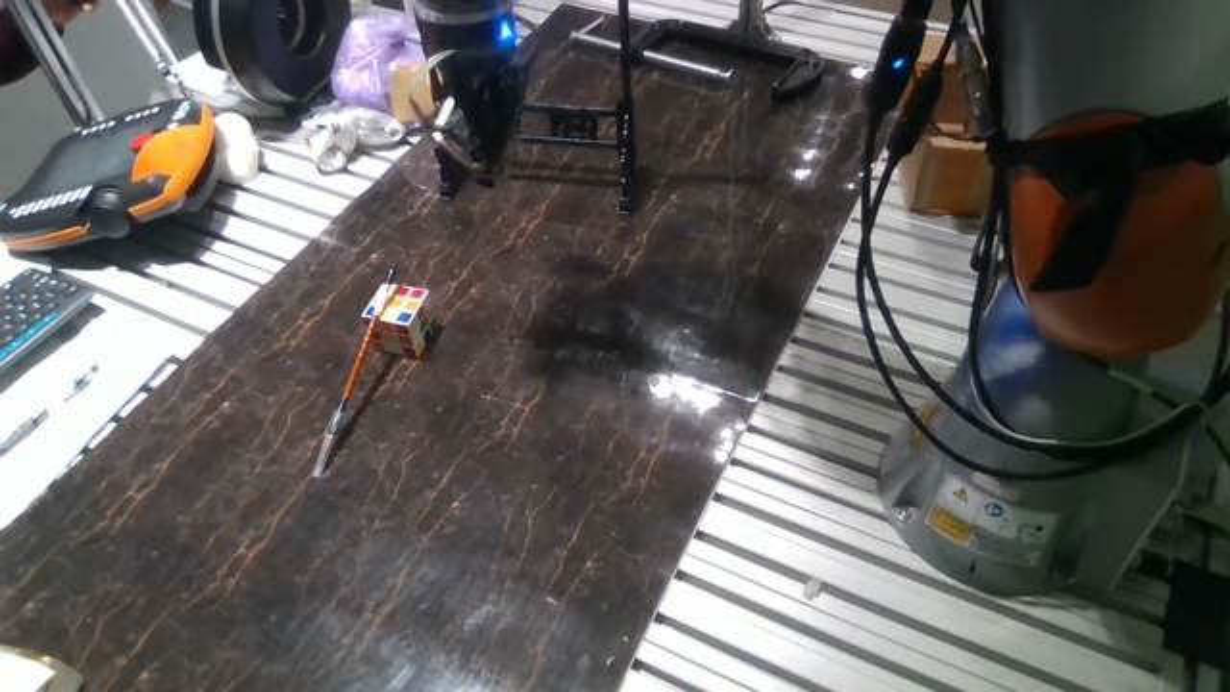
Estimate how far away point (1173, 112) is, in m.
0.440
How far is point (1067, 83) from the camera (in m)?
0.459
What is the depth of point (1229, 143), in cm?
44.4
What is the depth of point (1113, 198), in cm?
46.1
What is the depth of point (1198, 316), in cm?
47.1
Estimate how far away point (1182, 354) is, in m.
0.484
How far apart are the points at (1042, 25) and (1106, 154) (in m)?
0.074
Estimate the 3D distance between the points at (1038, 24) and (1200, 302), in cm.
17.0
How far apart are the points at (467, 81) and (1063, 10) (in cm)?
46.8
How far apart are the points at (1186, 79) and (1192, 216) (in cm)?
6.8
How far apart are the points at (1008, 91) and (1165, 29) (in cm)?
8.0
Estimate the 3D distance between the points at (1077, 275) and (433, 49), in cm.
51.1
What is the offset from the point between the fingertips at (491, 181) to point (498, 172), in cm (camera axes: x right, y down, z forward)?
0.8, -0.8, -0.7
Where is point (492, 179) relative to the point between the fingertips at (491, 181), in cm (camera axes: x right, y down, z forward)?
0.4, 0.1, -1.8
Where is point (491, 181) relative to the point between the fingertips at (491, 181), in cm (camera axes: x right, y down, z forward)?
0.3, 0.3, -1.8
